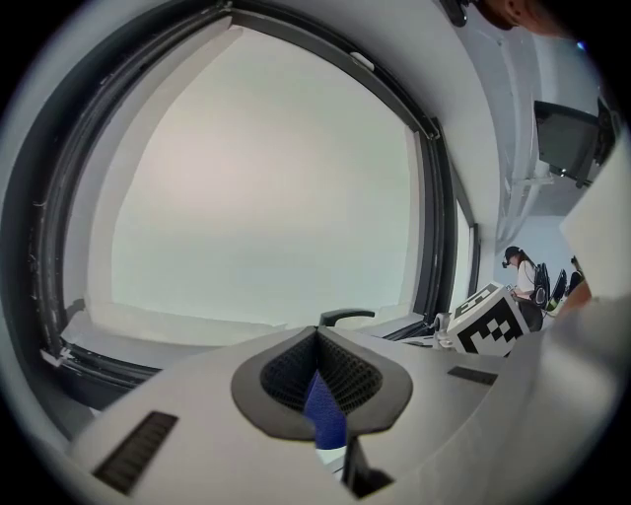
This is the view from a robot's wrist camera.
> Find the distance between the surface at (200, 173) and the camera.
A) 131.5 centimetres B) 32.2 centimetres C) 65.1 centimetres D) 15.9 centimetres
D
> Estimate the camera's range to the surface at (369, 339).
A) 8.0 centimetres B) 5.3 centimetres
A
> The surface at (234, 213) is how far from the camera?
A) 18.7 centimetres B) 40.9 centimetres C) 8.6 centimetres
A
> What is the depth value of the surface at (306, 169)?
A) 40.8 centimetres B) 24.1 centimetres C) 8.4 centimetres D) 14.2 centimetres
B
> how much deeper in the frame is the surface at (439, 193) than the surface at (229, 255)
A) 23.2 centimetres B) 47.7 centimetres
A
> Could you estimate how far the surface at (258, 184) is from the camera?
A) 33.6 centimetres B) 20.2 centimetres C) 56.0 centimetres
B
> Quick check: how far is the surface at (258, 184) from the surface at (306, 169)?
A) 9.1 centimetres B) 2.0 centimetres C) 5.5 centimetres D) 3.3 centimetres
A
